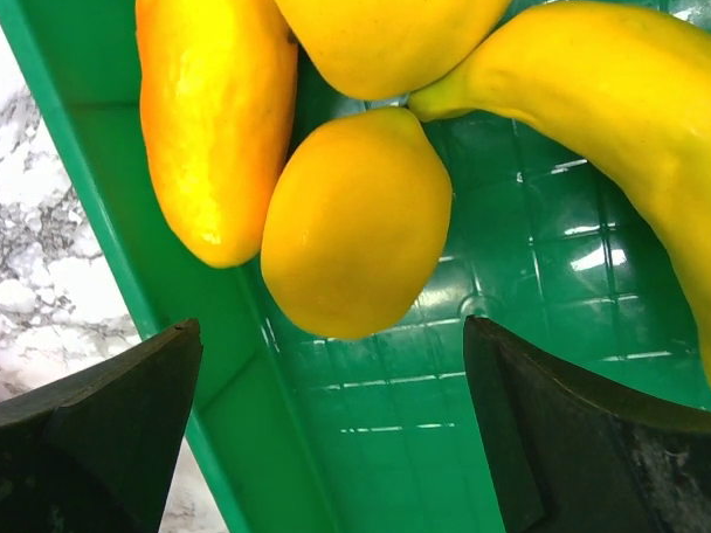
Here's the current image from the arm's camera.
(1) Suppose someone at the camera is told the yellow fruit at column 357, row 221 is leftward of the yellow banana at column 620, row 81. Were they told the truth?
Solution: Yes
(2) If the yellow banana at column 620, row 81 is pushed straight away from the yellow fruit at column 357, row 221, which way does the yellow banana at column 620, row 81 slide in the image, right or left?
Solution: Right
